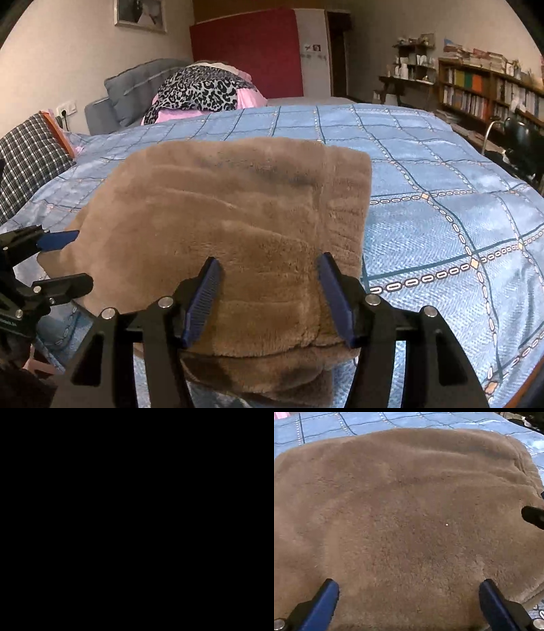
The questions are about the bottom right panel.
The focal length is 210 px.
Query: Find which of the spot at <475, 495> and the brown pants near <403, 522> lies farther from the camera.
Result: the spot at <475, 495>
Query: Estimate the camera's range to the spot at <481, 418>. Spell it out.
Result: sixty-five centimetres
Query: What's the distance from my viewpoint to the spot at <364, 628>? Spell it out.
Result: ten centimetres
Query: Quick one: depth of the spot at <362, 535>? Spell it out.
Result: fourteen centimetres
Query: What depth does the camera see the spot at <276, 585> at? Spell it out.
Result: eleven centimetres
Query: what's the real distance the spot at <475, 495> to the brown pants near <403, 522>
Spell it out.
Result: seven centimetres
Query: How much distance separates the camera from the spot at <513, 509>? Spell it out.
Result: seventeen centimetres
